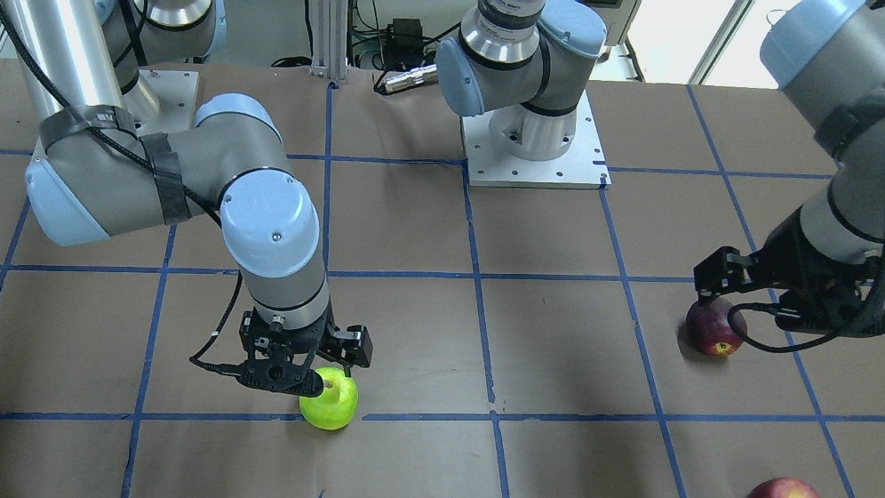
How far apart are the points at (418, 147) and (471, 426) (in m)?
0.52
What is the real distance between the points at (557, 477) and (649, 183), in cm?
58.0
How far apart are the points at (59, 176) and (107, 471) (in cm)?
43.2
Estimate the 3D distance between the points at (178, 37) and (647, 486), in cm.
93.2
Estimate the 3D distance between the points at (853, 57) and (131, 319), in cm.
86.8
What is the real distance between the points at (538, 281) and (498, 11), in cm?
39.6
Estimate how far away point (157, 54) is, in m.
0.96
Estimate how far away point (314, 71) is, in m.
1.17
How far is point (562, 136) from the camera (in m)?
1.08
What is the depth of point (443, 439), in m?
0.84
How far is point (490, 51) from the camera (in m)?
0.89
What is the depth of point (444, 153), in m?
1.11
